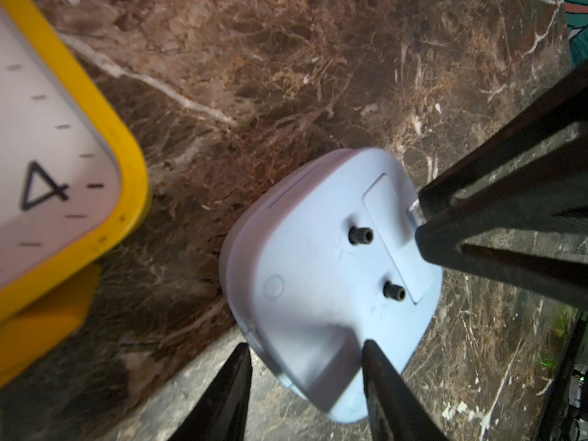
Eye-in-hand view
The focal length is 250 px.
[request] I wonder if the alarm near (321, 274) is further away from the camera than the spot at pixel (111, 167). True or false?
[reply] True
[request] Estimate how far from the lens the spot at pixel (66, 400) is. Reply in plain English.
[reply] Seen from the camera, the spot at pixel (66, 400) lies at a depth of 0.087 metres.
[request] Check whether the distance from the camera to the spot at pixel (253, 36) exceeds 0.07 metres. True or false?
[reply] True
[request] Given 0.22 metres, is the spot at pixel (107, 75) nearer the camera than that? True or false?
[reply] True
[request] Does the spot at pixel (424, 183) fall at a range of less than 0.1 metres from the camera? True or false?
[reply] False
